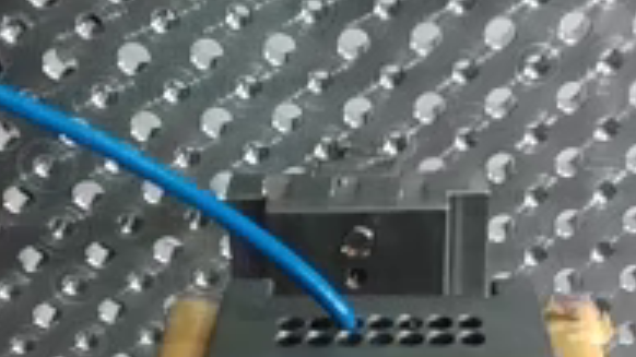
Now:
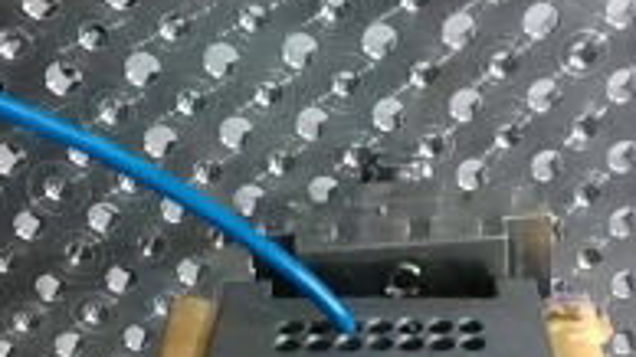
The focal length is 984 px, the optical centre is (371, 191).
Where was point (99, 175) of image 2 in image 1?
[87, 155]
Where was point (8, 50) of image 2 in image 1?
[9, 34]
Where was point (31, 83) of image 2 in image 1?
[28, 66]
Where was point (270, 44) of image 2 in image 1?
[252, 41]
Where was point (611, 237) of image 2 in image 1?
[556, 237]
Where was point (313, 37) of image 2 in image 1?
[292, 37]
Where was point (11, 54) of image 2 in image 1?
[12, 38]
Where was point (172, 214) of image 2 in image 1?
[151, 195]
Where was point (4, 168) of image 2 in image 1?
out of view
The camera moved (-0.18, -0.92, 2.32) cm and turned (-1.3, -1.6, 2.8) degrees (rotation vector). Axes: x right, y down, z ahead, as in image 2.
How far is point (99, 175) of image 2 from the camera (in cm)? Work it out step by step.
Match in image 1: (87, 155)
Lens distortion: small
Without the rotation = (87, 155) rotated by (1.3, 1.6, -2.8) degrees = (114, 146)
Shift in y = 146 - 175 = -29 px
Pixels from centre = 146 - 191 = -45 px
Depth = (focal length × move down - pixels from centre × move ahead) / shift = (984 × (-0.92) - (-45) × 2.32) / (-29) = (-905.28 - (-104.4)) / (-29) = -800.88 / (-29) = 27.6 cm
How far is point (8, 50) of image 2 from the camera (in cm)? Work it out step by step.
Match in image 1: (9, 34)
Lens distortion: small
Without the rotation = (9, 34) rotated by (1.3, 1.6, -2.8) degrees = (31, 30)
Shift in x = 31 - 8 = 23 px
Pixels from centre = 31 - 371 = -340 px
Depth = (focal length × move right - pixels from centre × move ahead) / shift = (984 × (-0.18) - (-340) × 2.32) / 23 = (-177.12 - (-788.8)) / 23 = 611.68 / 23 = 26.6 cm
